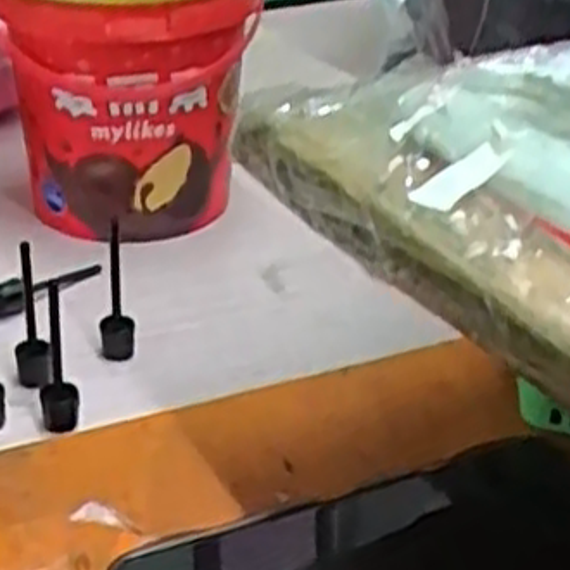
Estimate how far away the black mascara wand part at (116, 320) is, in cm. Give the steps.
Endpoints: (115, 218), (115, 361)
Actual size ≈ 6.0 cm
Size in pixels = 361 − 218 = 143 px
Focal length ≈ 1110 px
Distance from the camera = focal length × actual size / size in pixels = 1110 × 6.0 / 143 = 46.6 cm
